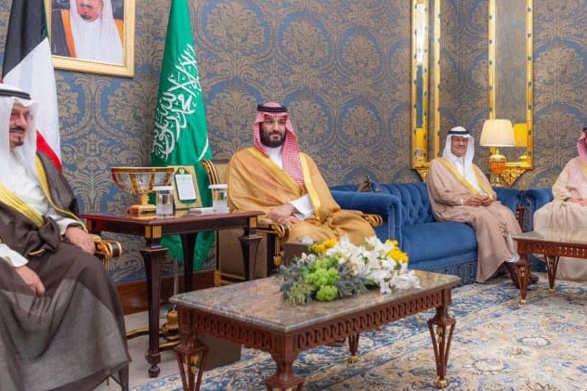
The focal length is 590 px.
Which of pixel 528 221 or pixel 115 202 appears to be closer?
pixel 115 202

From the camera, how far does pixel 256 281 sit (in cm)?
295

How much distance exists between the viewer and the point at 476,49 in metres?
8.02

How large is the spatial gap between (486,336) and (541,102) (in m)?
4.55

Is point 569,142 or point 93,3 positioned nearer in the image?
point 93,3

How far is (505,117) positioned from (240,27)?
4063mm

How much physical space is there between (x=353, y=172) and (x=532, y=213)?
1970 millimetres

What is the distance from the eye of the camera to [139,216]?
3433mm

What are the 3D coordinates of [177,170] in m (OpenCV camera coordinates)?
(-0.81, -0.17, 4.12)

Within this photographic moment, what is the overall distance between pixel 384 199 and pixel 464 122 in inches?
143

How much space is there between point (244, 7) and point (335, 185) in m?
2.05

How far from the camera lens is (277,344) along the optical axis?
2.17 metres

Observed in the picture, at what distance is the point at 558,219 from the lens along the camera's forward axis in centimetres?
622

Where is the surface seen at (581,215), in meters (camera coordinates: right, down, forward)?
(2.93, 0.21, 6.06)

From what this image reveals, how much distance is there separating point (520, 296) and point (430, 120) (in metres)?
3.25

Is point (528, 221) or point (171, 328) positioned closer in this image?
point (171, 328)

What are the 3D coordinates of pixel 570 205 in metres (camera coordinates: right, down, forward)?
(2.88, 0.11, 6.20)

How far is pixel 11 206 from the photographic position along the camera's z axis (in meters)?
2.84

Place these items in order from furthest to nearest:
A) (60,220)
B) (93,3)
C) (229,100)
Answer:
(229,100) > (93,3) > (60,220)

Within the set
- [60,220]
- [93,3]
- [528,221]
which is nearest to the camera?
[60,220]

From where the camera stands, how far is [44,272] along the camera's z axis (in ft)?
9.18

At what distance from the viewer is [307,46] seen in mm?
6028

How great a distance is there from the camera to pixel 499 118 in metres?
7.84
